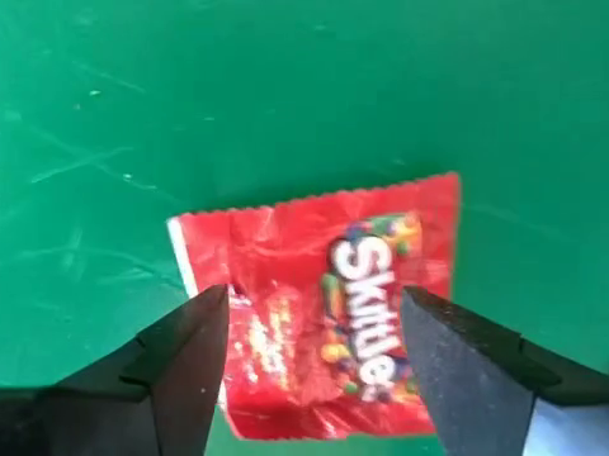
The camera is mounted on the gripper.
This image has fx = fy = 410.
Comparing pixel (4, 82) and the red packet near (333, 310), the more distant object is the red packet near (333, 310).
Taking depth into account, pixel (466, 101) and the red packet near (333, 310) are 6.5 cm apart.
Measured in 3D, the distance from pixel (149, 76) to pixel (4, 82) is 3.1 cm.
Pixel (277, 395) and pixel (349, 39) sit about 9.7 cm from each other.
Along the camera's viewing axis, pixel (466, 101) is 10.9 cm out.
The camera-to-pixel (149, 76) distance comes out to 9.2 cm.
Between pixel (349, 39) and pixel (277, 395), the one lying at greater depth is pixel (277, 395).
